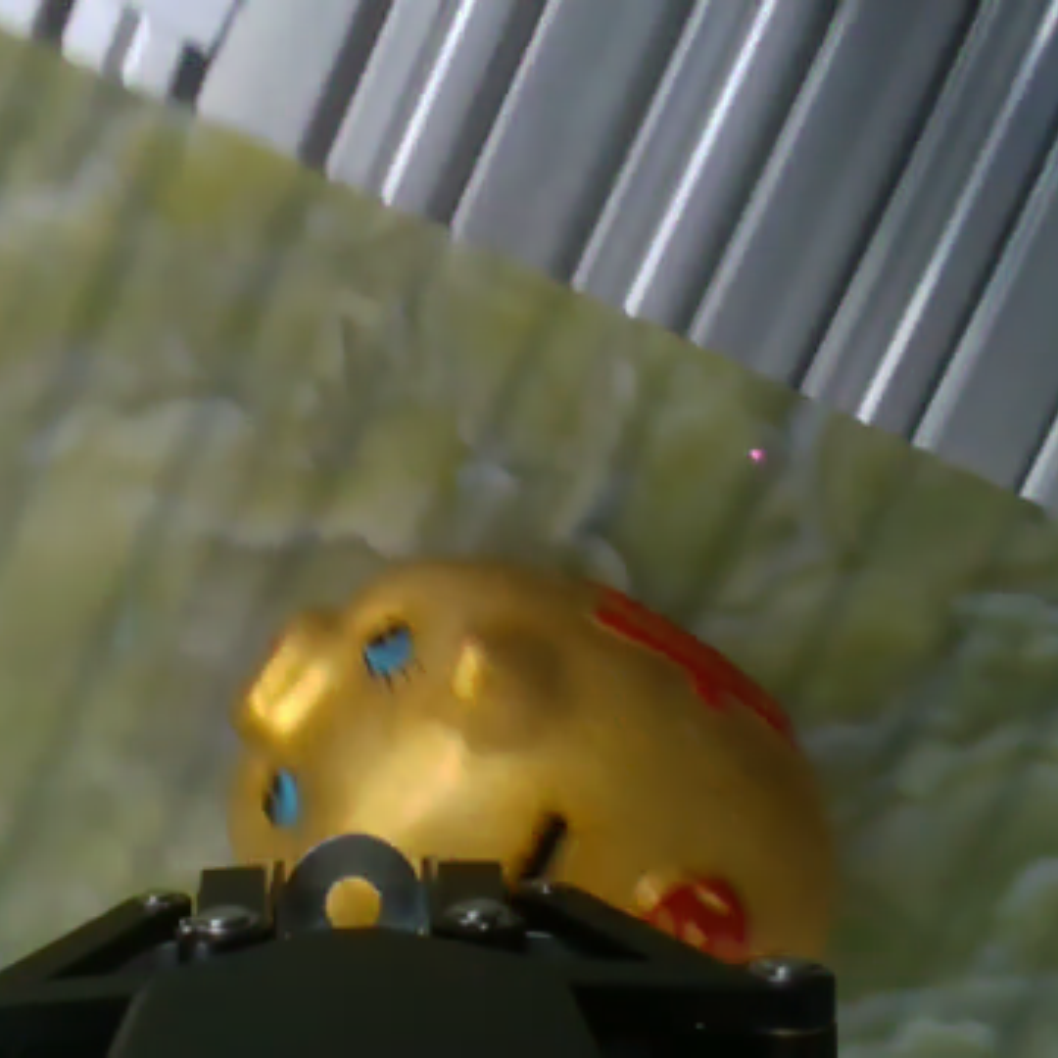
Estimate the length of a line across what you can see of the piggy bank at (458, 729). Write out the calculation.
Physical size ≈ 13.6 cm
Endpoints: (250, 686), (817, 804)
Apparent size = √((817 − 250)² + (804 − 686)²) = 579 px
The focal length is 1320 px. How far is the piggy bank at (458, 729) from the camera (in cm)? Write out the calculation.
Depth = focal length × physical size ÷ apparent size = 1320 × 13.6 ÷ 579 = 31.0 cm
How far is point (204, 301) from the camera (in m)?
0.377
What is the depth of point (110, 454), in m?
0.380
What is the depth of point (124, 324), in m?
0.376
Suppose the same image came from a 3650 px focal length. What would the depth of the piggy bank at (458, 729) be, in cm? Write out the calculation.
Depth = focal length × physical size ÷ apparent size = 3650 × 13.6 ÷ 579 = 85.7 cm
